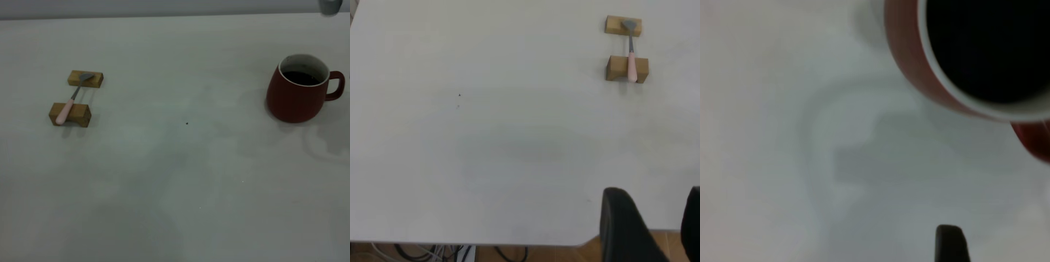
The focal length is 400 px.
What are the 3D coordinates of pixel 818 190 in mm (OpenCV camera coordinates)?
(-37, 39, 258)

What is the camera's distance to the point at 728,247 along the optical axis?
0.263m

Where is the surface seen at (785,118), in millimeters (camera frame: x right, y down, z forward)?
(-55, -8, 247)

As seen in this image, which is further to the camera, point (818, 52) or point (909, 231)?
point (909, 231)

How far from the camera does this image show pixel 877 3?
0.236 metres

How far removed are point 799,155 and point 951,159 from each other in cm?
9.8

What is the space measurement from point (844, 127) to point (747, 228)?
0.305 ft

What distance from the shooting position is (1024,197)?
0.267m

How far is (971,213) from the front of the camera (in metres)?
0.268

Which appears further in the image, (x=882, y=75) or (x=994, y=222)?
(x=994, y=222)

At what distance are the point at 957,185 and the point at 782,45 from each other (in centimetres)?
14.1

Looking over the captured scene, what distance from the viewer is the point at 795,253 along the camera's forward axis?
267 mm

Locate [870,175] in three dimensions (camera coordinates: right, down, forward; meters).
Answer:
(-0.003, 0.029, 0.258)

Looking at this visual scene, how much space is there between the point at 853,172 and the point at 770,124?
0.060m

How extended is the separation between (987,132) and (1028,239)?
0.084 metres

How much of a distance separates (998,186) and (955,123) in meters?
0.053

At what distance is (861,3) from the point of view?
0.772ft

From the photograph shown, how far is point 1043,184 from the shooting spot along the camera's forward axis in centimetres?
26.6

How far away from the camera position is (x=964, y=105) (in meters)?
0.161

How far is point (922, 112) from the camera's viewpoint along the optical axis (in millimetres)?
251
